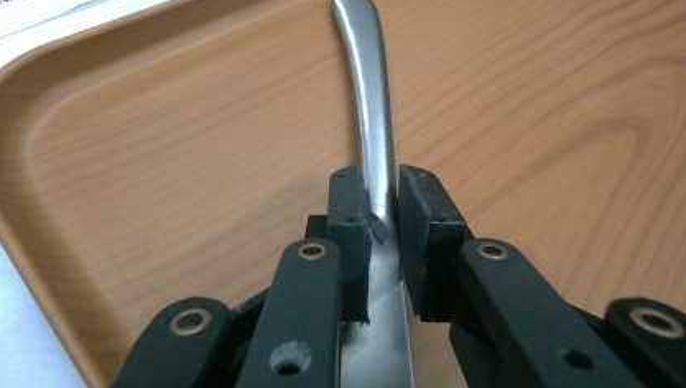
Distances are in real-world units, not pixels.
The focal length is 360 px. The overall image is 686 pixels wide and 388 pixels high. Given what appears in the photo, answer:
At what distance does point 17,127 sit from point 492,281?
0.132 metres

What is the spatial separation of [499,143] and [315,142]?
0.237 ft

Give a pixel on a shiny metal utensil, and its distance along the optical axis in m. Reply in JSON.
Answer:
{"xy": [369, 119], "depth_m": 0.110}

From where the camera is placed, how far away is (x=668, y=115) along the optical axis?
164 millimetres

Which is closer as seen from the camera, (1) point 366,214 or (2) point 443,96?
(1) point 366,214

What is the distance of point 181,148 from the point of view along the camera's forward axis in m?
0.114

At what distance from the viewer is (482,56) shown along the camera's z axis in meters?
0.158

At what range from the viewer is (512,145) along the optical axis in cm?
14.0

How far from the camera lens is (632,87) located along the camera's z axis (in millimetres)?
168

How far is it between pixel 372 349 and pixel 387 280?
0.017m

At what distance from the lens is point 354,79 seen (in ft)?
0.401

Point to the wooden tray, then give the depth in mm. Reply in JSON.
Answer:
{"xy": [158, 160], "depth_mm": 111}

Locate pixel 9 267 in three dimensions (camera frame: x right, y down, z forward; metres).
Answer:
(-0.089, 0.019, 0.095)

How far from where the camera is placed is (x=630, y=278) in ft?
0.412

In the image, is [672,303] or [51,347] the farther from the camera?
[672,303]

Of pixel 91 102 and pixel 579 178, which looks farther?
pixel 579 178

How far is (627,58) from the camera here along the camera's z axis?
177mm

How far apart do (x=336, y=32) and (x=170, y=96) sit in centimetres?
7.0

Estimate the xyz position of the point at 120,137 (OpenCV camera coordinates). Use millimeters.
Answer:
(-69, -18, 111)
